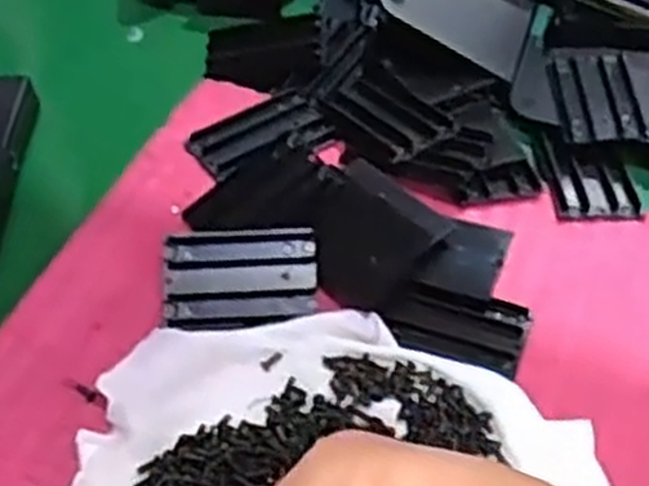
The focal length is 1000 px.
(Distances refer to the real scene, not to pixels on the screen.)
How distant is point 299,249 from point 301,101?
90mm

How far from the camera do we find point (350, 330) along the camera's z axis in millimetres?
351

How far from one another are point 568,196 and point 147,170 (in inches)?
6.66

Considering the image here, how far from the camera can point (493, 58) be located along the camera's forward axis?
0.439 meters

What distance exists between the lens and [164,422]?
0.327 meters

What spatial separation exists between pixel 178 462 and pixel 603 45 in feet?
0.880

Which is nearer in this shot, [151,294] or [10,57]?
[151,294]

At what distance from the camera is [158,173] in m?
0.403

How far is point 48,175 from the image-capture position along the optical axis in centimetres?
56.2

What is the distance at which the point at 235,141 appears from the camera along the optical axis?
0.413m

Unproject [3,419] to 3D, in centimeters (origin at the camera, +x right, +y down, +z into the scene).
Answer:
(-10.6, 5.8, 33.6)

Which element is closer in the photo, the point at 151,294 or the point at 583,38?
the point at 151,294

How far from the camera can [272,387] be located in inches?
13.35

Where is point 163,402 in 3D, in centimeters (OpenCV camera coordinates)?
(-5.3, 5.3, 33.3)

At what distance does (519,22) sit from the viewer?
1.472ft

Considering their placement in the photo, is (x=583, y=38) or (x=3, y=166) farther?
(x=583, y=38)

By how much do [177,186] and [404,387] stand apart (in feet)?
0.417

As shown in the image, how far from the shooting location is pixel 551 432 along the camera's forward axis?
331mm

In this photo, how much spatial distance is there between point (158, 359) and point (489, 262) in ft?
0.406

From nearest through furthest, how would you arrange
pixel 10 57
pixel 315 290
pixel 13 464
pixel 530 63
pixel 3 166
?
pixel 13 464
pixel 315 290
pixel 3 166
pixel 530 63
pixel 10 57

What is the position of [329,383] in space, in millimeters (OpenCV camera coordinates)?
(2, 48, 340)

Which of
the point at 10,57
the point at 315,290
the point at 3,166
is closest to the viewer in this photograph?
the point at 315,290

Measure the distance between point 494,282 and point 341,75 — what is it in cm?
12.7
